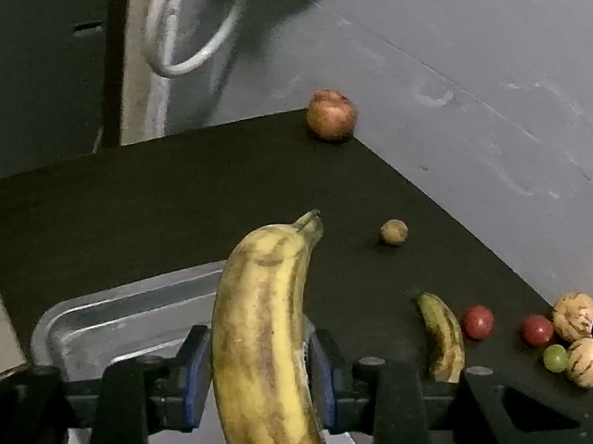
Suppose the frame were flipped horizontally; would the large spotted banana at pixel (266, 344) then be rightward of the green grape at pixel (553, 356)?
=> yes
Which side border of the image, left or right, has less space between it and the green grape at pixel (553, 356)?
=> right
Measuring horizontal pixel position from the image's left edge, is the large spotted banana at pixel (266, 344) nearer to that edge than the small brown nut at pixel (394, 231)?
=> yes
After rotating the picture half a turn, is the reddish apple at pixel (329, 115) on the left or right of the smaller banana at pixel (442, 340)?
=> right
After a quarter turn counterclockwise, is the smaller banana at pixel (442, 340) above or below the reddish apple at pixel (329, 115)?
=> above
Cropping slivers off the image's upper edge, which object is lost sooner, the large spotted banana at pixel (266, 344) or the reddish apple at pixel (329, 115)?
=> the reddish apple
